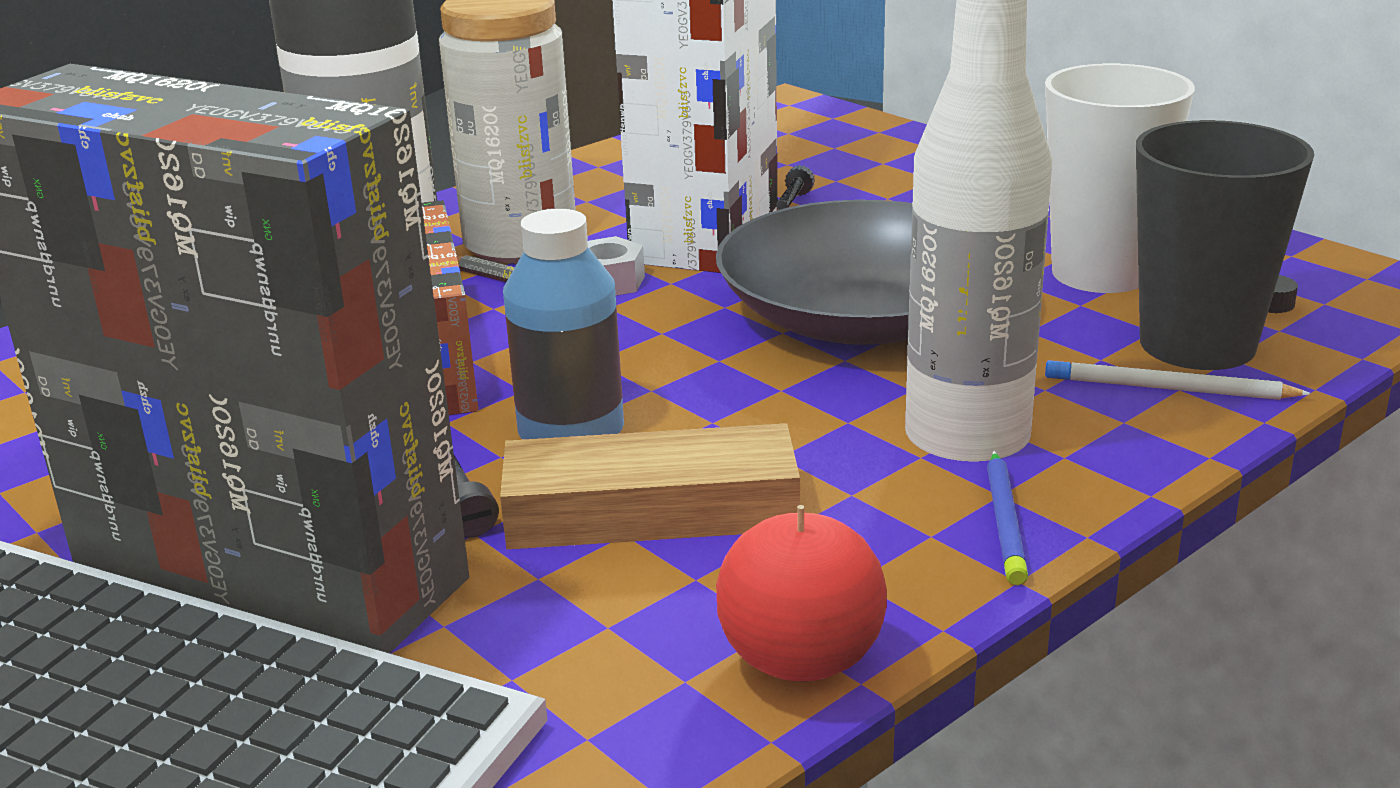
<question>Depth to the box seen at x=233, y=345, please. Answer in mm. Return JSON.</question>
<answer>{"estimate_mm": 561}</answer>
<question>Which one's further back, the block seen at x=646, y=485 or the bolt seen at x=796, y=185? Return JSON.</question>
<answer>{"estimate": "bolt"}</answer>
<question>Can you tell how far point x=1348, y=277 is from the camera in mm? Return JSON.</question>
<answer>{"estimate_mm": 884}</answer>
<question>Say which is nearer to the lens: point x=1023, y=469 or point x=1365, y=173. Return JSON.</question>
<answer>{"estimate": "point x=1023, y=469"}</answer>
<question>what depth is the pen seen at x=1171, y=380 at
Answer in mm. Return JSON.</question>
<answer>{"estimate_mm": 769}</answer>
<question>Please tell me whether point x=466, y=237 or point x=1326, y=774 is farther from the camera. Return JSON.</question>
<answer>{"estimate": "point x=1326, y=774"}</answer>
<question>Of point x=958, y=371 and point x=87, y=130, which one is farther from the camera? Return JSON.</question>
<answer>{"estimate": "point x=958, y=371"}</answer>
